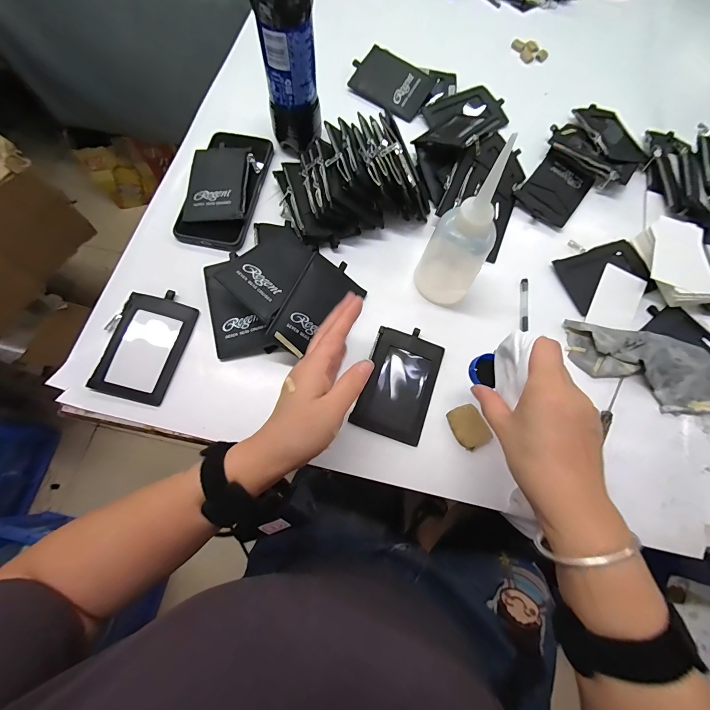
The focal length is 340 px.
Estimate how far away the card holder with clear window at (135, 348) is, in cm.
35.3
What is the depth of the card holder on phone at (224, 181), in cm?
41.9
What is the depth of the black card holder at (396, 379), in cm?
35.8
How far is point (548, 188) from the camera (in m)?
0.442
